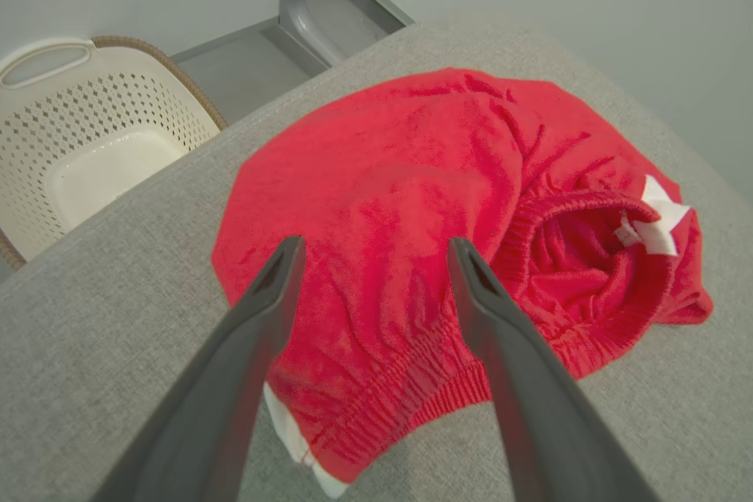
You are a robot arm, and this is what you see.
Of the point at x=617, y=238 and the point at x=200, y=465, the point at x=200, y=465 is higher.
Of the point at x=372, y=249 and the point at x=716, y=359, the point at x=372, y=249 is higher.
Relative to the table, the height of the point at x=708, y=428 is 0.0 inches.
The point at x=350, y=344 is 1.7 inches above the table.
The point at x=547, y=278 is 1.1 inches above the table.
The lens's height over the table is 6.1 inches.
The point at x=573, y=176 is 1.9 inches above the table.
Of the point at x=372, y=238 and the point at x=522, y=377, the point at x=522, y=377 is higher.
